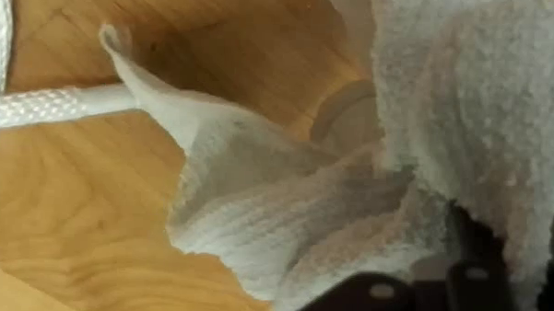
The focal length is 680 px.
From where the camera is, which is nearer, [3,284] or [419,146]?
[419,146]

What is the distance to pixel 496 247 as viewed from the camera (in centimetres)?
13.7

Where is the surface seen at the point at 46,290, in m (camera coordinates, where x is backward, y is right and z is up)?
(-0.385, -0.121, -0.072)

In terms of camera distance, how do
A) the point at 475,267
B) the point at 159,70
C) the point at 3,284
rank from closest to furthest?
1. the point at 475,267
2. the point at 159,70
3. the point at 3,284

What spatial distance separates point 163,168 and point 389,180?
207mm

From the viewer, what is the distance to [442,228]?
15.7 cm

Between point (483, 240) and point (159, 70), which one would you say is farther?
point (159, 70)

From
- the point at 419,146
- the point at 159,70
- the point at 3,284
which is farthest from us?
the point at 3,284

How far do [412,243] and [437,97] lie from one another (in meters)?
0.037

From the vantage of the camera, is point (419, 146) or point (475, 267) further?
point (419, 146)

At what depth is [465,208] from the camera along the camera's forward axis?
14.6cm

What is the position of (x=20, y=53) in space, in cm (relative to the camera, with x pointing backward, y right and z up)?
(-32.5, -11.4, 4.6)

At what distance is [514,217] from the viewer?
133 millimetres

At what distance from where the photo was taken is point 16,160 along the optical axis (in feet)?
1.138

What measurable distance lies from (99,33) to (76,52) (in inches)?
0.54

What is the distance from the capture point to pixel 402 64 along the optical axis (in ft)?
0.535

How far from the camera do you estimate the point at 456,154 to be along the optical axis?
144mm

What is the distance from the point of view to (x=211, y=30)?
1.115 ft

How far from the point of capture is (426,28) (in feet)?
0.540

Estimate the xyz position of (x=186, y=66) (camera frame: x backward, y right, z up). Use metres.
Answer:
(-0.346, -0.044, 0.044)

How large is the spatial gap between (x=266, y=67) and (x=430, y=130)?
0.218 meters

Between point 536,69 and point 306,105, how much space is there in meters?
0.242

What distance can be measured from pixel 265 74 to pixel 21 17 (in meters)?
0.115
